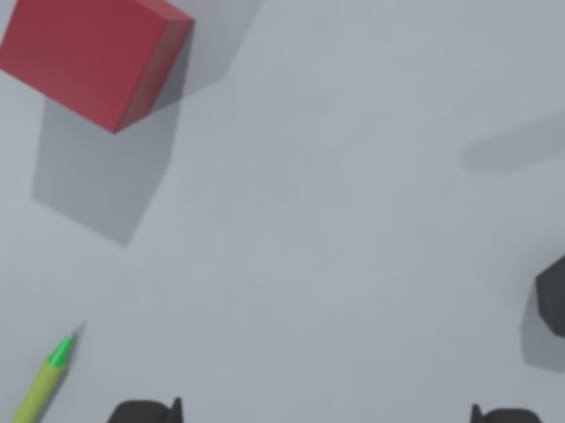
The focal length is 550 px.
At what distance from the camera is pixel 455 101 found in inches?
7.87

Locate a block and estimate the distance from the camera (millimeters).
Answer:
(91, 37), 164 millimeters

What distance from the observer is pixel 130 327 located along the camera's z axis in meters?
0.239

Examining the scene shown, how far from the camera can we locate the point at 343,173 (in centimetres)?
21.1

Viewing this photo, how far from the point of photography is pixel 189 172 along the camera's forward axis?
8.46 inches

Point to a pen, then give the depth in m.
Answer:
[27, 412], 0.246 m

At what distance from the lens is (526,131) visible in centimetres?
20.1

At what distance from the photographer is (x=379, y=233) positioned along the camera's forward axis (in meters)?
0.218

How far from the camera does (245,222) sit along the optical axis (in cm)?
22.0
